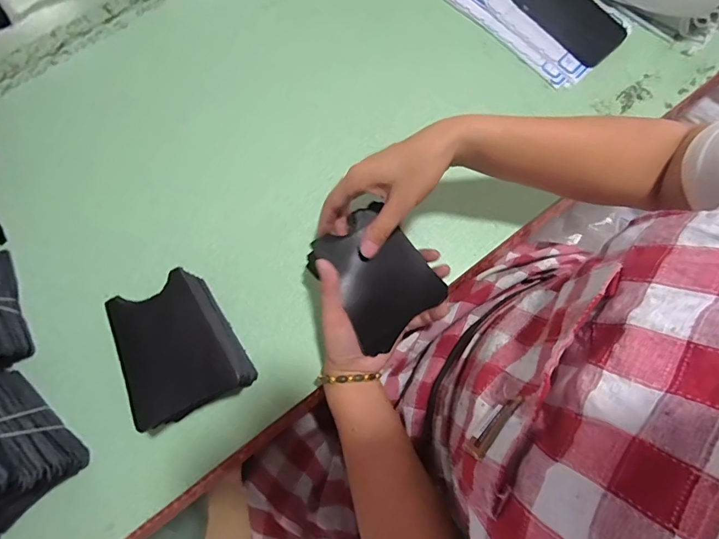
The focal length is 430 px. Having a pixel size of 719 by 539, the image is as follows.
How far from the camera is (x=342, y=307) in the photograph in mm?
387

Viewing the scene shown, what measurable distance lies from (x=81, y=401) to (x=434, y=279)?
0.379 metres

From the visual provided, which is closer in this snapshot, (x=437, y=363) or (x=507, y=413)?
(x=507, y=413)

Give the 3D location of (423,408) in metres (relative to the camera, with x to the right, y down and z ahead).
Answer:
(0.066, 0.141, 0.431)

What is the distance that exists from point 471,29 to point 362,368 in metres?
0.446

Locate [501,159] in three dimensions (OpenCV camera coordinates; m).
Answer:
(0.121, -0.093, 0.358)

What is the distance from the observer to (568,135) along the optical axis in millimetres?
356

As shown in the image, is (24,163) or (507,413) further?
(24,163)

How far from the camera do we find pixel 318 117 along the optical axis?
0.517 meters

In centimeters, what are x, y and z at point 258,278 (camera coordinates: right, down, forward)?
(-11.0, 1.0, 47.1)

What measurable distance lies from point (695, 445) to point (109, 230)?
22.00 inches

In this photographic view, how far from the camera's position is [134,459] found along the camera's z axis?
1.404 feet

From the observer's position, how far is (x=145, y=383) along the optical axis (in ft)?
1.265

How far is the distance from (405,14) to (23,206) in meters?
0.517

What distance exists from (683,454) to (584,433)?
40 millimetres

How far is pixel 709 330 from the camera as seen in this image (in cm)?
18.7

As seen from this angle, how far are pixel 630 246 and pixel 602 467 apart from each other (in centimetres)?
13.2

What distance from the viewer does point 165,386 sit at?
1.274 feet

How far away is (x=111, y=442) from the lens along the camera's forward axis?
0.431 meters

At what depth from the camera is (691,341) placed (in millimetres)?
190

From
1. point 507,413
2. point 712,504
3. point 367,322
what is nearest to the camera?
point 712,504

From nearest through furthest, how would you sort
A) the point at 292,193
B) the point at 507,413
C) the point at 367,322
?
the point at 507,413 < the point at 367,322 < the point at 292,193

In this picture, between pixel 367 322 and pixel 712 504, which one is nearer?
pixel 712 504
